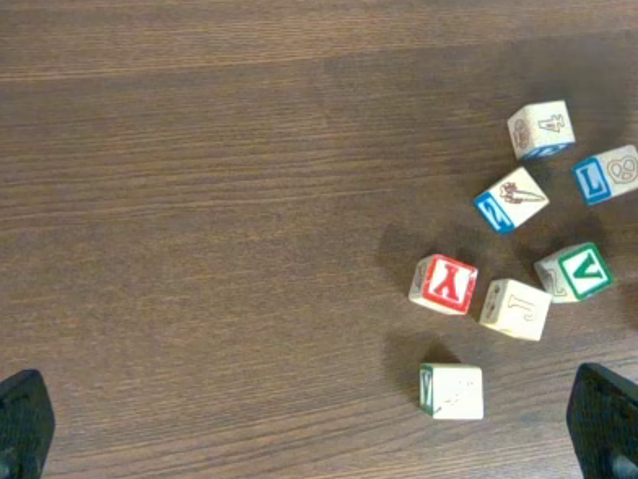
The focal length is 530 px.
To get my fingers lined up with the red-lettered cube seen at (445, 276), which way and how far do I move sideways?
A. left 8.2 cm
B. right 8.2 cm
B
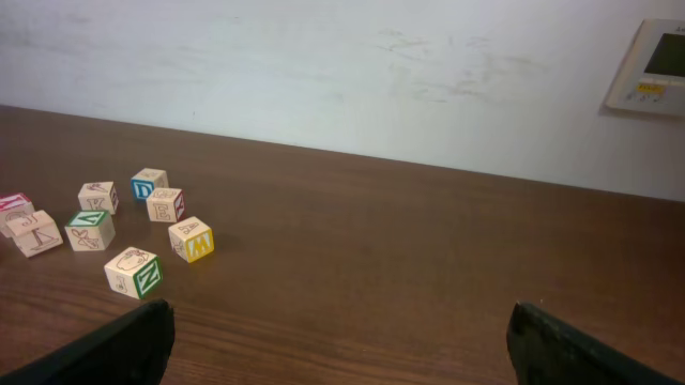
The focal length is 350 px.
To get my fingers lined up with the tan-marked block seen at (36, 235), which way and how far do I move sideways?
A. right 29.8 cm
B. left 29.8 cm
B
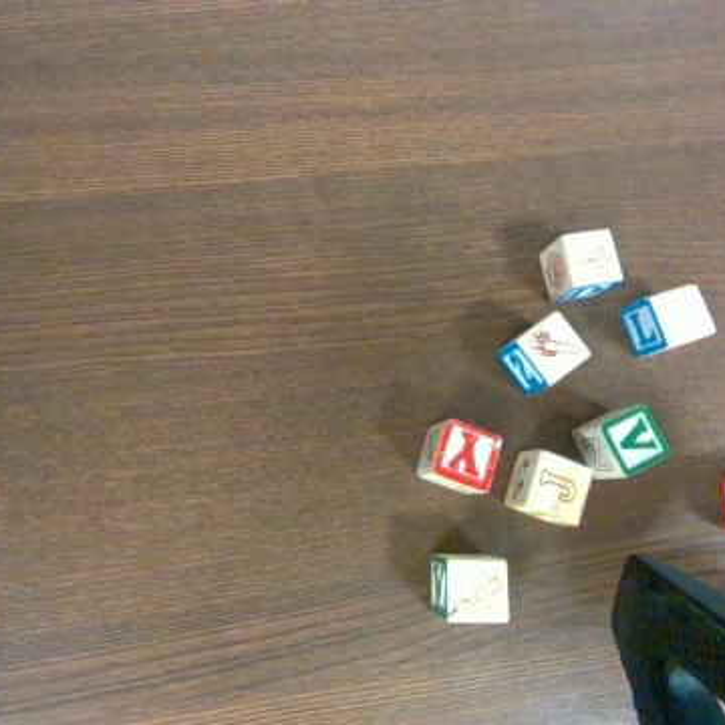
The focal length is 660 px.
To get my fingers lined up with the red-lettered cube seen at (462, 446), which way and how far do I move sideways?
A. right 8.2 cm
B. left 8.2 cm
A
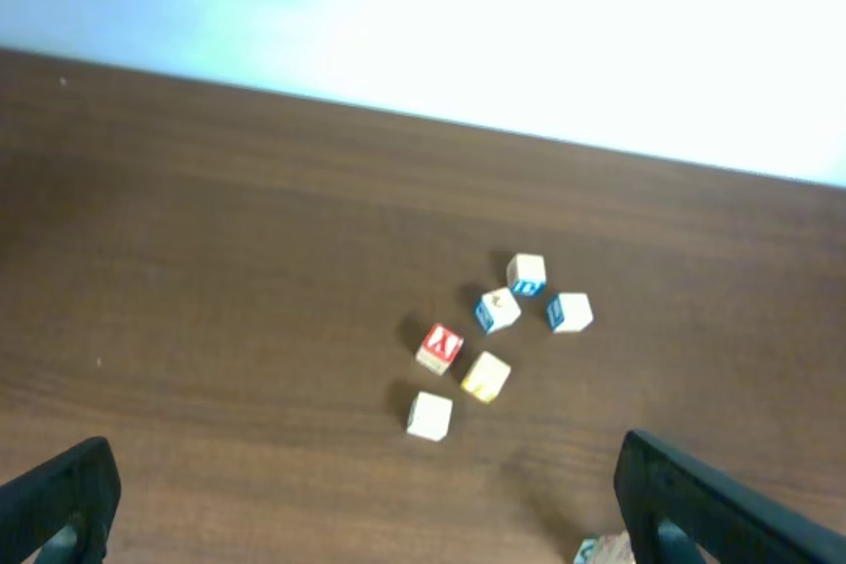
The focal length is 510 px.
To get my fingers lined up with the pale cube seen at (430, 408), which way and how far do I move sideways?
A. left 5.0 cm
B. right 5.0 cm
B
